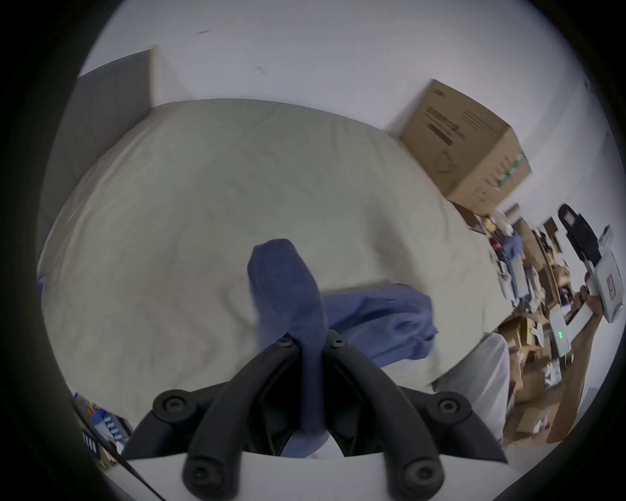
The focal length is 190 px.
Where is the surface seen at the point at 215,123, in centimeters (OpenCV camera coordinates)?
(-35.1, -45.7, 49.9)

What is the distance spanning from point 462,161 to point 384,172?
436 mm

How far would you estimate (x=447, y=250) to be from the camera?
1.633 ft

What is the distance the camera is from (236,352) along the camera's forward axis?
222 millimetres

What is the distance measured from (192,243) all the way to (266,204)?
0.168 metres

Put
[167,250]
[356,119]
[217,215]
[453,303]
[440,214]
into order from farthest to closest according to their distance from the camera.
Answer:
[356,119] → [440,214] → [453,303] → [217,215] → [167,250]

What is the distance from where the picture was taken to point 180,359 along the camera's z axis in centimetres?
18.8

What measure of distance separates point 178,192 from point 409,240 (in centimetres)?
57.7

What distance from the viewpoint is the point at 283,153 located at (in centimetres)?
48.4

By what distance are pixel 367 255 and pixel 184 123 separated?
2.529 ft

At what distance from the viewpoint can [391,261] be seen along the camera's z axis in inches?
15.50

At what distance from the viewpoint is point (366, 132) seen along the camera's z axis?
0.808 metres

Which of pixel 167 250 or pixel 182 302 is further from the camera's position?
pixel 167 250

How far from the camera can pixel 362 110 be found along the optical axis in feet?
2.776

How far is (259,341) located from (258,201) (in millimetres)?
269

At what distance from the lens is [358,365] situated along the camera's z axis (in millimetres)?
70

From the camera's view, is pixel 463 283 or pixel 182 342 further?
pixel 463 283

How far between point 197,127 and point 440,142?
109.4 centimetres

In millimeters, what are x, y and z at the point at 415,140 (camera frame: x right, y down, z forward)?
(607, -662, 863)

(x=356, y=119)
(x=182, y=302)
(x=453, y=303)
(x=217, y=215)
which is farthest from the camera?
(x=356, y=119)

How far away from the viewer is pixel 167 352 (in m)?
0.185

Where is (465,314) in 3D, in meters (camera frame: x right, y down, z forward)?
(0.435, 0.181, 0.390)
